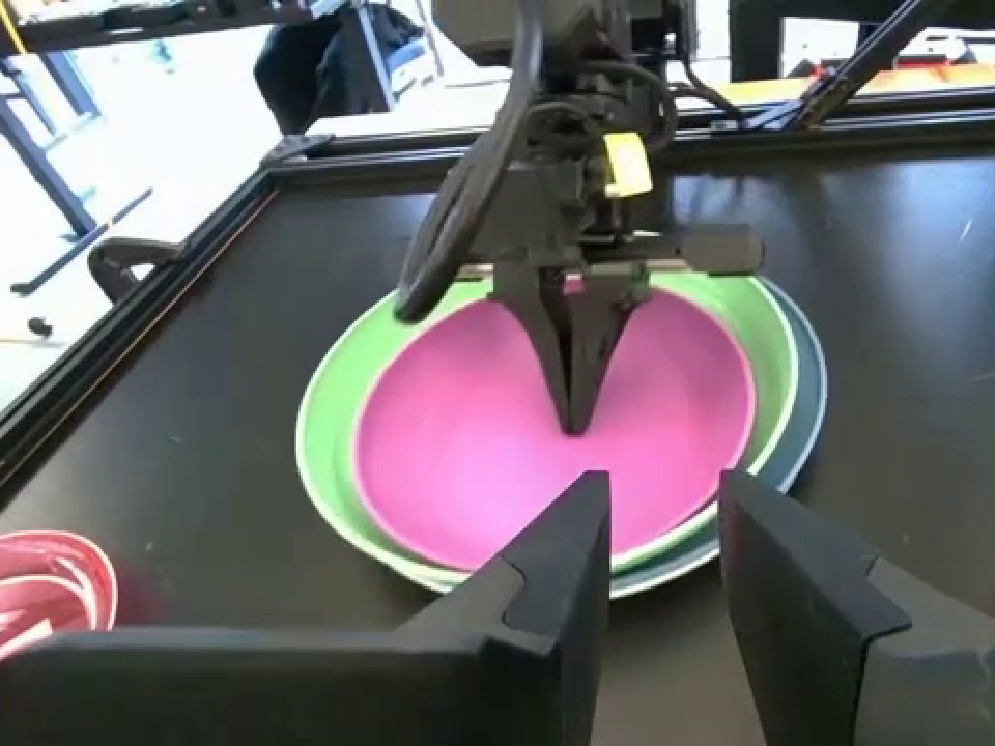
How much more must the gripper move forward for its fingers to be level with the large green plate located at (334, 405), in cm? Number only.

21.5

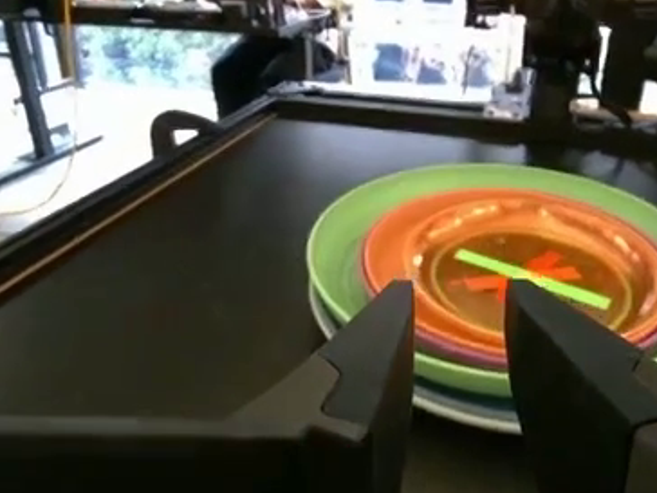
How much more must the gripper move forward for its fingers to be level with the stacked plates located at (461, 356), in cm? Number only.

14.0

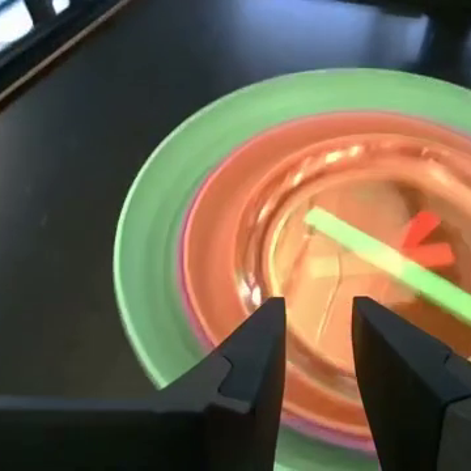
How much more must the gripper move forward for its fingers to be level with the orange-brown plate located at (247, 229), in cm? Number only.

10.5

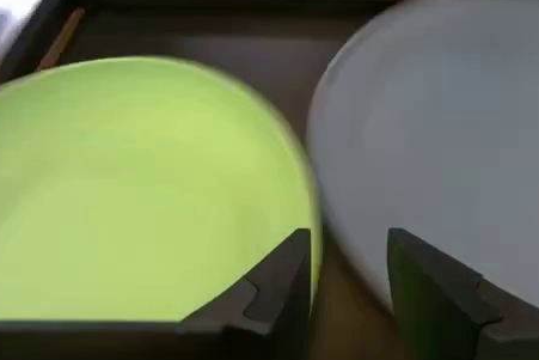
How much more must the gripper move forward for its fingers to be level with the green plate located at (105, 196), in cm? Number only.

10.3

